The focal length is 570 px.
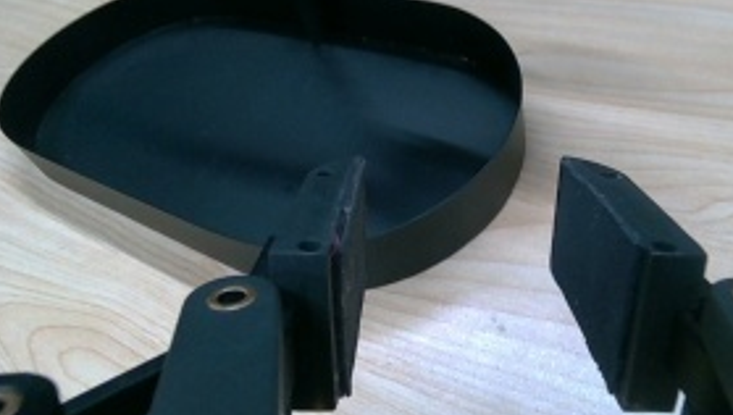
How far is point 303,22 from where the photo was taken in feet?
1.04

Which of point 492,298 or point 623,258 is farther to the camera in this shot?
point 492,298

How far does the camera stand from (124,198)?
0.809ft

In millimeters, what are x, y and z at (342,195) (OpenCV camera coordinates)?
(-4, -2, 91)

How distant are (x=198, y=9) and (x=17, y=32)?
16.9cm

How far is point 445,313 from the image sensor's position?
7.89 inches

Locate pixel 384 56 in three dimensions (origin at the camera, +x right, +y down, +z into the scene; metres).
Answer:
(0.010, -0.081, 0.304)

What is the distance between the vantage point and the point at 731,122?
0.725ft

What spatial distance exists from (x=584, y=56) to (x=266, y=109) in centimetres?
16.3

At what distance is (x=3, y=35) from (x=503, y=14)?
1.245ft

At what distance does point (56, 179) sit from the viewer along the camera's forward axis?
0.30 m

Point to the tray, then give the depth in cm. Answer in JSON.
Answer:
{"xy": [124, 195], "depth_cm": 24.4}

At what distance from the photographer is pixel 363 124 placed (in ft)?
0.90

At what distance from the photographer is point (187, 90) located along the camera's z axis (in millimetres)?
332

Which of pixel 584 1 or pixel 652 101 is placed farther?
pixel 584 1

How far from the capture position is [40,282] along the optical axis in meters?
0.26

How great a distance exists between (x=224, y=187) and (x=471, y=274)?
0.12 meters

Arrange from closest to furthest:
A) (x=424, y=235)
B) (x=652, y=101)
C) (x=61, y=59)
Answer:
(x=424, y=235)
(x=652, y=101)
(x=61, y=59)
